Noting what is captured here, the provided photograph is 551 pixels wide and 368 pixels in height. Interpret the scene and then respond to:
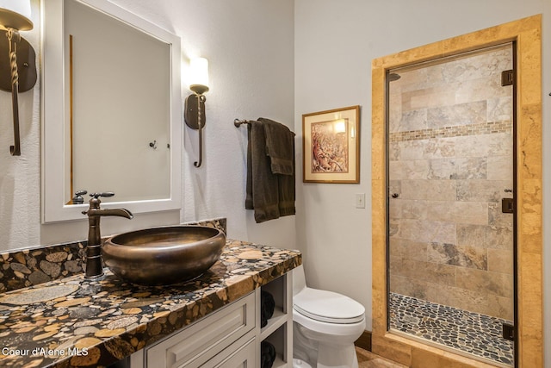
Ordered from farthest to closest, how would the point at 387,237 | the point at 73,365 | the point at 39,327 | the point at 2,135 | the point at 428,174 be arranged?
the point at 428,174 → the point at 387,237 → the point at 2,135 → the point at 39,327 → the point at 73,365

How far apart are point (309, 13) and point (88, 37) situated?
1752 mm

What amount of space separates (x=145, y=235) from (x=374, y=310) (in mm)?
1620

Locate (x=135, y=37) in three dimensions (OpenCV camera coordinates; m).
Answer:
(-0.61, -0.64, 1.16)

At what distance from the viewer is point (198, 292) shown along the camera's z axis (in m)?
0.75

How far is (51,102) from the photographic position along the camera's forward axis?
0.90 metres

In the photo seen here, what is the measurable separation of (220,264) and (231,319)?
0.23 metres

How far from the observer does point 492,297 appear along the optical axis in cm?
228

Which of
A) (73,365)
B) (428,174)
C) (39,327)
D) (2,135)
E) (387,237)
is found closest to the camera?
(73,365)

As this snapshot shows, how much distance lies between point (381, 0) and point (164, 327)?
226cm

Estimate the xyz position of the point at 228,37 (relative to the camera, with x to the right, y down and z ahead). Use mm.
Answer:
(-286, -892, 1611)

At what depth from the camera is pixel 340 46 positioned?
79.8 inches

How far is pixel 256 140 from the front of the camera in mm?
1695

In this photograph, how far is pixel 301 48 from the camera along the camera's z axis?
2.22 meters

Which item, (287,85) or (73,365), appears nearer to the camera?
(73,365)

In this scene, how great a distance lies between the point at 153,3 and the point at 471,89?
102 inches

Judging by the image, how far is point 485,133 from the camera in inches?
93.2

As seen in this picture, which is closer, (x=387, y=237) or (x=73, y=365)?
(x=73, y=365)

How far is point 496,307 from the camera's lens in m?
2.21

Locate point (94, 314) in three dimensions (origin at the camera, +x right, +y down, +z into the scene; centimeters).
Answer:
(-44, 31, 64)

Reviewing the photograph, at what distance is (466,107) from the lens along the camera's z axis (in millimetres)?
2457

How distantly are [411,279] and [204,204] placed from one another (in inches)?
92.7
